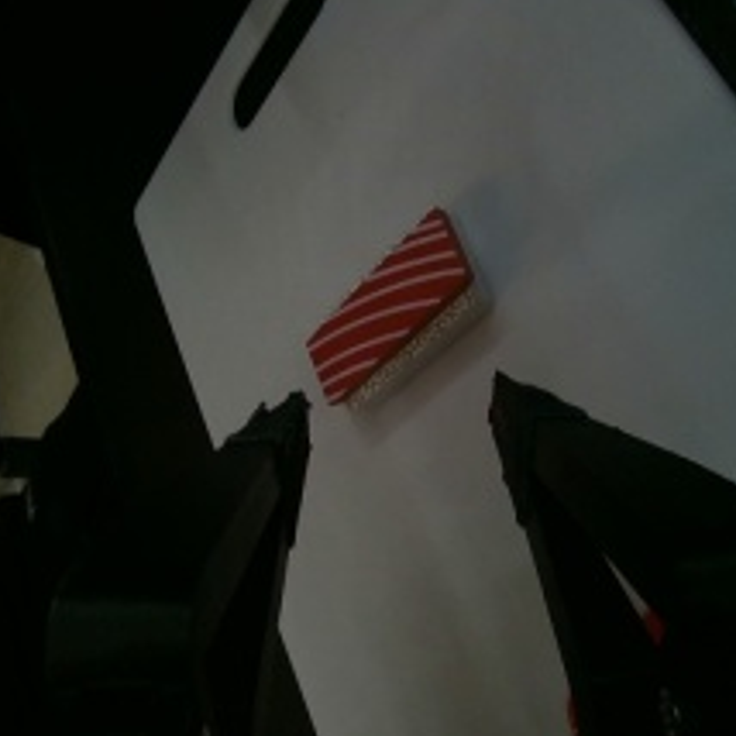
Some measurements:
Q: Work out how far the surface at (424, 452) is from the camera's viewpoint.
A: 24.6 cm
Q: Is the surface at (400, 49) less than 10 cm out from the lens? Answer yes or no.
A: No
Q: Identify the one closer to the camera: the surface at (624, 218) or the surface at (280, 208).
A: The surface at (624, 218)
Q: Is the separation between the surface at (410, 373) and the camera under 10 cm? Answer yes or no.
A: No
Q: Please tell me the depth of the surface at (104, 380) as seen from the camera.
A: 40.2 cm
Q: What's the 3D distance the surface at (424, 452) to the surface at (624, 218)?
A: 11.0 cm
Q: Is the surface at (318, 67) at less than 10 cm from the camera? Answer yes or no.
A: No
